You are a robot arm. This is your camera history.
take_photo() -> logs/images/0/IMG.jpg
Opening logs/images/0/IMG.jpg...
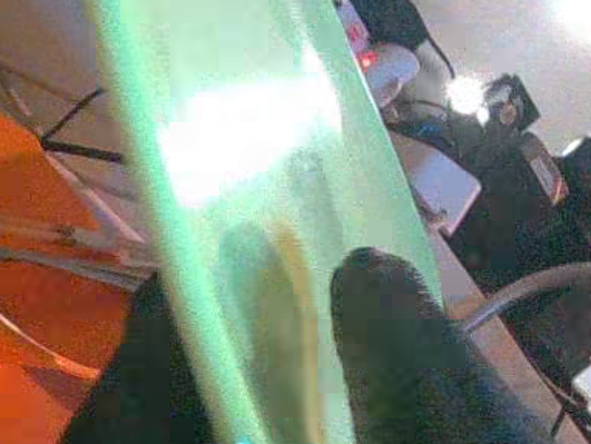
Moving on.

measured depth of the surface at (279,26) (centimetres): 16
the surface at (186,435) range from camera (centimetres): 6
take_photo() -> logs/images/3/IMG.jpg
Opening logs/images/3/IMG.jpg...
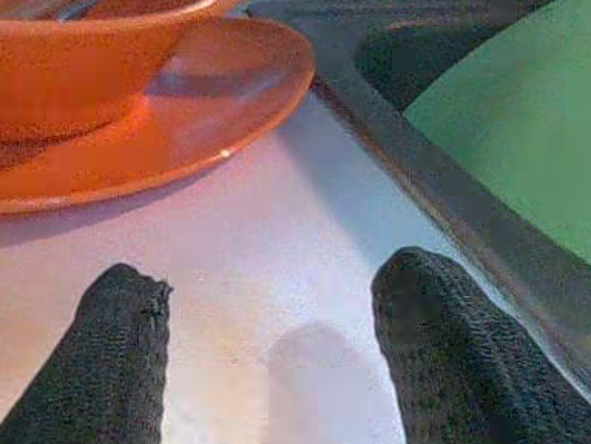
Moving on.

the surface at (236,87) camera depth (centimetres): 28
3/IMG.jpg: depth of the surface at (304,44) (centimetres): 30
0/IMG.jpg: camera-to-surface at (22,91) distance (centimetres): 43
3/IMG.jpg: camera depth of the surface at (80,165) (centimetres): 22
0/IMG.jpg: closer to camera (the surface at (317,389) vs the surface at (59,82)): surface at (317,389)
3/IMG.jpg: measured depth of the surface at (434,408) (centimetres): 8
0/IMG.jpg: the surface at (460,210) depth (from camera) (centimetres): 57
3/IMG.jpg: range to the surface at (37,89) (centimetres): 18
